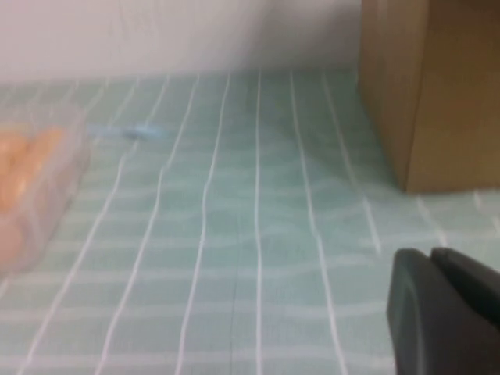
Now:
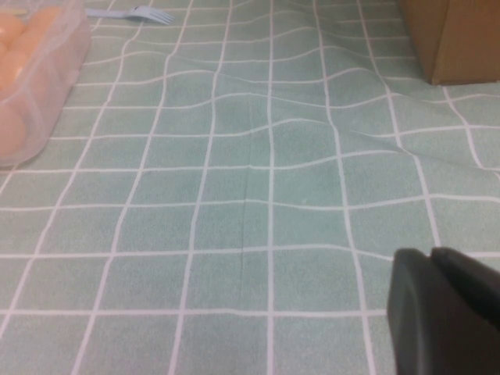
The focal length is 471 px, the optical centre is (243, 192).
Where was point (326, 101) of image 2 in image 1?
[310, 211]
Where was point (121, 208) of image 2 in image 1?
[112, 316]
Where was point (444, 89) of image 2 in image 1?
[418, 199]
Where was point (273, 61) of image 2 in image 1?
[259, 173]
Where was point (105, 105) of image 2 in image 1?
[101, 215]
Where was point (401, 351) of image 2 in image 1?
on the gripper
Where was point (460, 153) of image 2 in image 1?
hidden
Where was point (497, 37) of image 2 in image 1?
[460, 153]
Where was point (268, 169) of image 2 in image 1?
[255, 275]
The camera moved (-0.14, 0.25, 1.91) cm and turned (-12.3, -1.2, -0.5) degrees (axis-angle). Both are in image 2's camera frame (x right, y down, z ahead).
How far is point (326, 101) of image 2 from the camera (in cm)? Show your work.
In image 1: (310, 211)
Lens distortion: small
Corrected for the turn = (310, 211) rotated by (12.3, 1.2, 0.5) degrees = (321, 110)
Disparity in y = 110 − 101 = 9 px, too small to triangulate
Depth by eye ≈ 37.6 cm
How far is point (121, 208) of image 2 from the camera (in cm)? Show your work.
In image 1: (112, 316)
Lens distortion: small
Corrected for the turn = (112, 316) rotated by (12.3, 1.2, 0.5) degrees = (126, 211)
Disparity in x = 126 − 121 = 5 px, too small to triangulate
Depth by eye ≈ 30.8 cm
